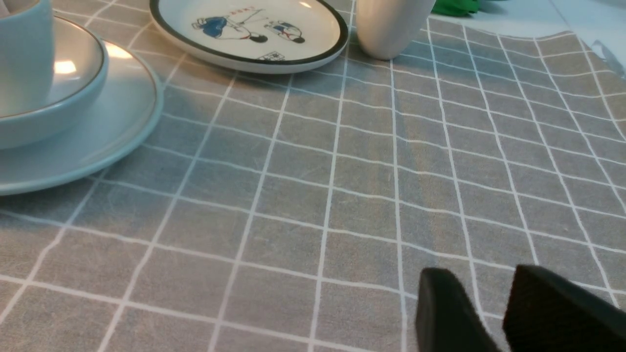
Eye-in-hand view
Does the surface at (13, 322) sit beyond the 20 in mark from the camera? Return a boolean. False
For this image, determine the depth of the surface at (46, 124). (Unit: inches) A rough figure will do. 10 in
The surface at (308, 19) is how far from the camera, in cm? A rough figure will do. 48 cm
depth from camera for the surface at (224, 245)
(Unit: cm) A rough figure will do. 26 cm
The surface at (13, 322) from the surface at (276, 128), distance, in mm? 211 mm
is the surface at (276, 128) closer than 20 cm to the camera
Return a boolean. False
